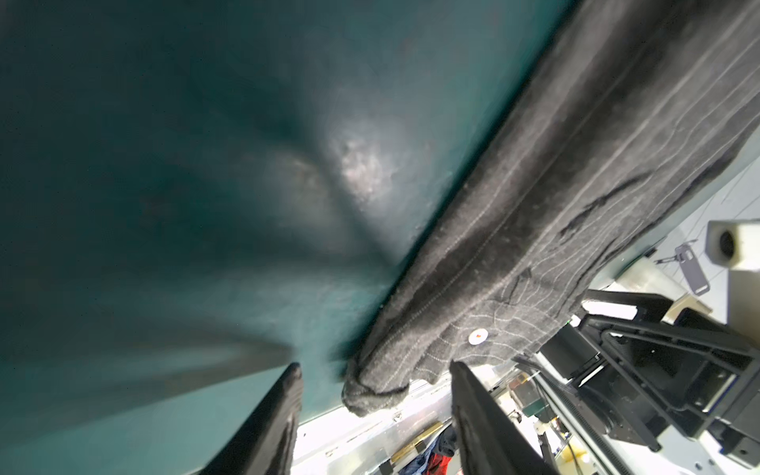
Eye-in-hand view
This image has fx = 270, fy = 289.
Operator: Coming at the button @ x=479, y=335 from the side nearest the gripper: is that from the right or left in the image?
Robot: Left
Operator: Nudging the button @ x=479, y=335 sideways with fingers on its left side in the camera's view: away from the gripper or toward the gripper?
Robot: Away from the gripper
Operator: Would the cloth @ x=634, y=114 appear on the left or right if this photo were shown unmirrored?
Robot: Right
